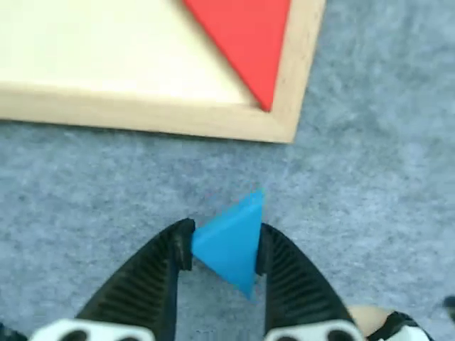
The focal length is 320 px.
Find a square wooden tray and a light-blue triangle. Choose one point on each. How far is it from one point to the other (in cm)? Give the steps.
Square wooden tray: at (133, 64), depth: about 9.9 cm
Light-blue triangle: at (226, 241), depth: about 11.2 cm
Gap across the image: about 6.4 cm
Depth gap = 11.2 - 9.9 = 1.3 cm
Straight-line distance = sqrt(gap across the image^2 + depth gap^2) = sqrt(6.4^2 + 1.3^2) = 6.5 cm
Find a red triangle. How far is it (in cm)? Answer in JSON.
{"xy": [245, 28], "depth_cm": 9.0}
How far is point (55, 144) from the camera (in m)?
0.113
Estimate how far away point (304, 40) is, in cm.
9.1
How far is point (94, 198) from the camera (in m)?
0.125
